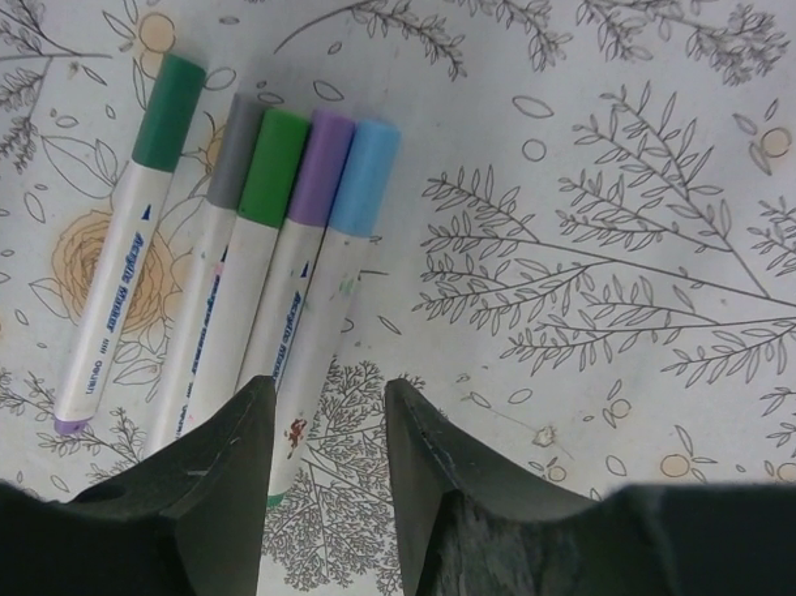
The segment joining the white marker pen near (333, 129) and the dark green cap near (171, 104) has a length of 0.045 m.
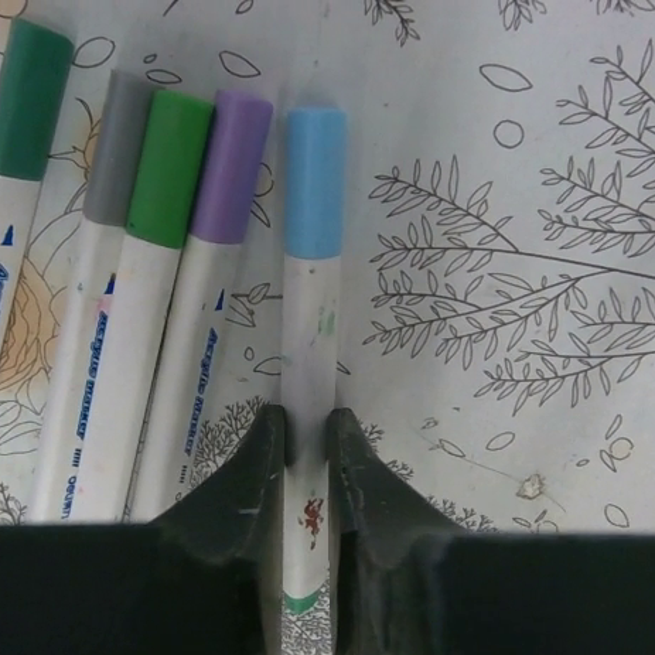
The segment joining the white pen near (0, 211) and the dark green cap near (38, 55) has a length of 0.033 m.
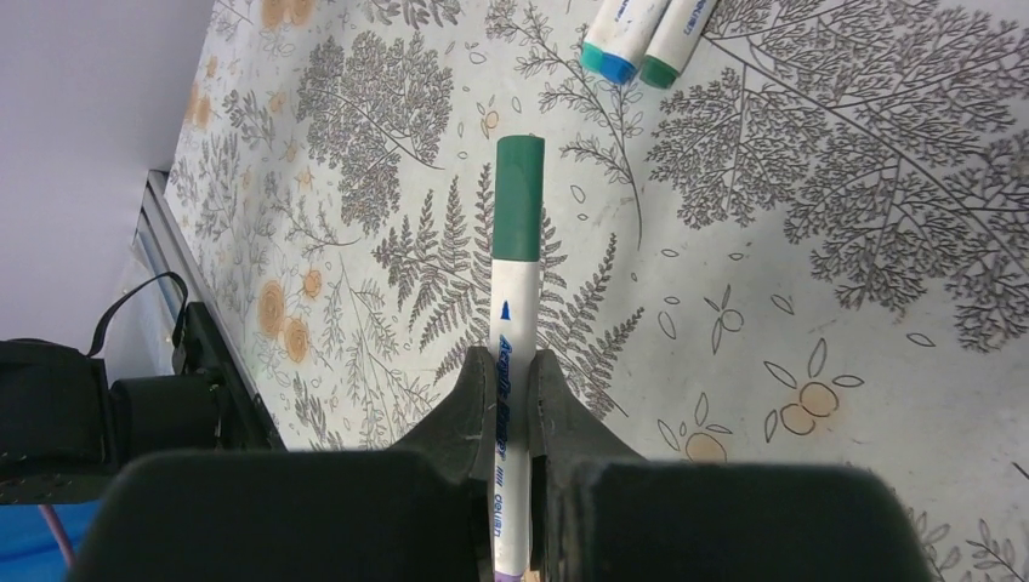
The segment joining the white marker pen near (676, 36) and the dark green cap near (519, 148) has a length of 0.078 m.
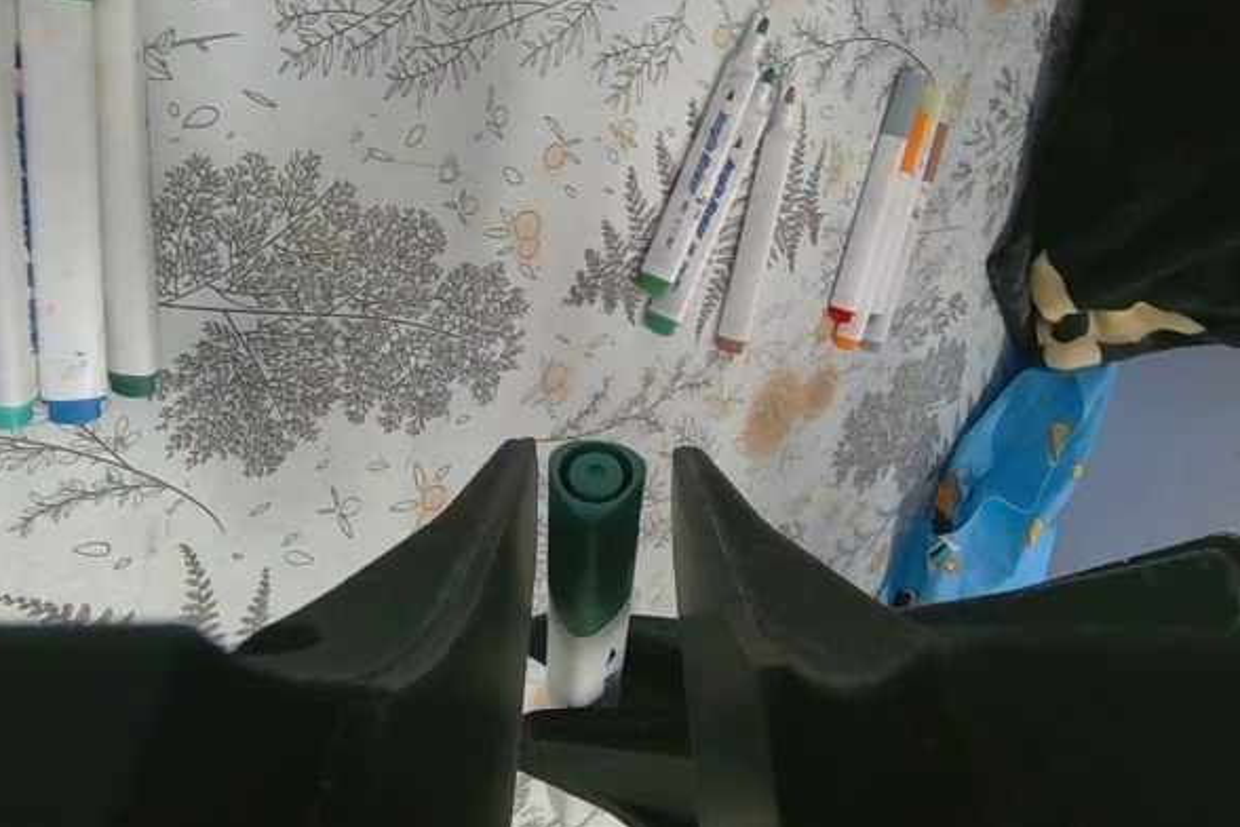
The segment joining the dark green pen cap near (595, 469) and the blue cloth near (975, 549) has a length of 0.553 m.
